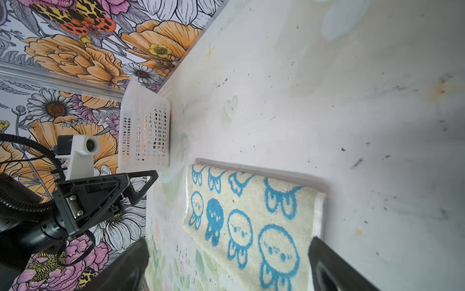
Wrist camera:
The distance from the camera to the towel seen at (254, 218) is 19.7 cm.
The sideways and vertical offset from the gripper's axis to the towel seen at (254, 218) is 3.4 cm to the right and 6.7 cm down.
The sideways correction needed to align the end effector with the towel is 3.4 cm to the right.
